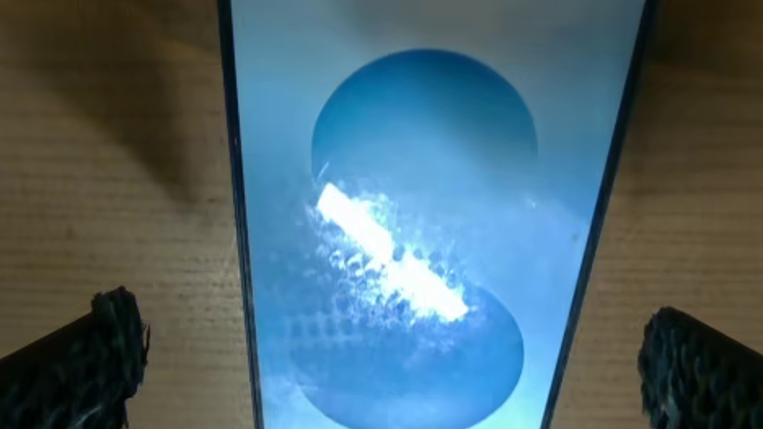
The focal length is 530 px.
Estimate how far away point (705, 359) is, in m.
0.08
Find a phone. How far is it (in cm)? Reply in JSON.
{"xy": [437, 0], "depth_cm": 9.2}
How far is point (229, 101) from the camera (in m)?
0.10
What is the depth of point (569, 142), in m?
0.10
